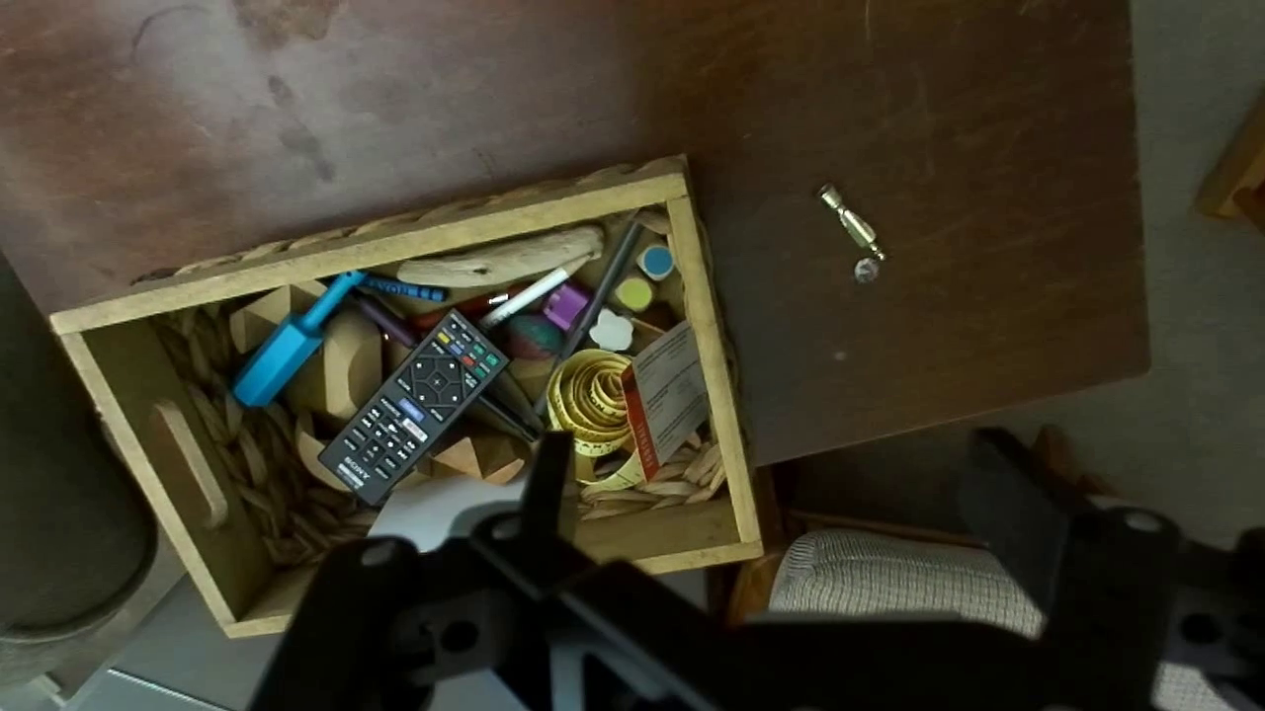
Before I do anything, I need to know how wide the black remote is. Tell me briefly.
Approximately 4.7 cm.
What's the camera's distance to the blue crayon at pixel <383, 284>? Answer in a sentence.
The depth is 45.0 cm.
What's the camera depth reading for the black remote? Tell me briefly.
Looks like 43.8 cm.
